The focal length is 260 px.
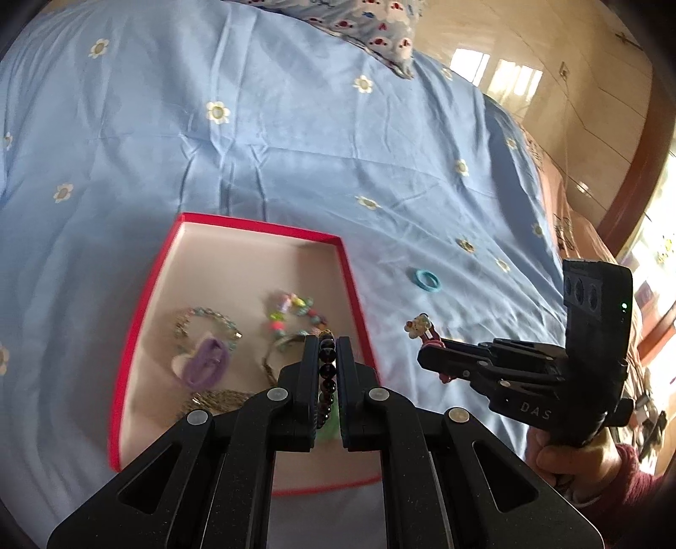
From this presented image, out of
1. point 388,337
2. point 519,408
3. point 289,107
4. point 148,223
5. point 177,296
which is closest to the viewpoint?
point 519,408

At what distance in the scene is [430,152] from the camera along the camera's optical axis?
0.544m

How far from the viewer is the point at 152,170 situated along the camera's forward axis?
0.338 metres

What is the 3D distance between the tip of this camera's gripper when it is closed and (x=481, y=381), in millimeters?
102

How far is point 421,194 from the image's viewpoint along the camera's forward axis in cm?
53.1

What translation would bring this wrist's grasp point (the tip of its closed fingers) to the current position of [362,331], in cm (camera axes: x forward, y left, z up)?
(11.7, -3.5, -1.7)

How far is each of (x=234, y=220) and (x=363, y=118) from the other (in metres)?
0.378

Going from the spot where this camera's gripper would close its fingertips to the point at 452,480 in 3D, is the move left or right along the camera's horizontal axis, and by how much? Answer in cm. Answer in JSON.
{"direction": "right", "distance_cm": 3.3}

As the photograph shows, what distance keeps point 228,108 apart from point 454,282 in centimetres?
47.6

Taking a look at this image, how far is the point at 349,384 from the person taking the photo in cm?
8.3

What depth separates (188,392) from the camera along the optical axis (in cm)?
17.0

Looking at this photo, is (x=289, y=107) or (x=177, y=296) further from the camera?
(x=289, y=107)

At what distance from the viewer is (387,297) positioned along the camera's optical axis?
0.320m

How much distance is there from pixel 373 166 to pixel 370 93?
0.581 ft

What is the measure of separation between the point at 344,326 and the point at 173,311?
0.173 m

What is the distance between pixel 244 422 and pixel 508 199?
32.82 inches

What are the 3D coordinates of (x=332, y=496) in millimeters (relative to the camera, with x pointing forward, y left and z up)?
(145, -5, -164)

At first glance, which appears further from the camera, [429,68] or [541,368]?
[429,68]

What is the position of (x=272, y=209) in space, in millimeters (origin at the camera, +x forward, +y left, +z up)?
(367, 78, 100)

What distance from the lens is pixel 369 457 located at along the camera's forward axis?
0.574 feet

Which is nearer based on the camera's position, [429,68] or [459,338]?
[459,338]

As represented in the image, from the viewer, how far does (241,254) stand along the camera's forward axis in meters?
0.296

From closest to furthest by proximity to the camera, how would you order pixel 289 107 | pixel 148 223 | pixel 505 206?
pixel 148 223
pixel 289 107
pixel 505 206

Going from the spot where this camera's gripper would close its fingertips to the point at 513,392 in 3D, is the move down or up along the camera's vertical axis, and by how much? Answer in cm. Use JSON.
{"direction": "down", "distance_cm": 2.8}

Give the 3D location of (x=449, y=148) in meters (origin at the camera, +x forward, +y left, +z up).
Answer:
(0.549, -0.312, 0.329)

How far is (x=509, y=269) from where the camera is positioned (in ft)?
1.570

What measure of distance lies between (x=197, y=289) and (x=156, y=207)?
192 millimetres
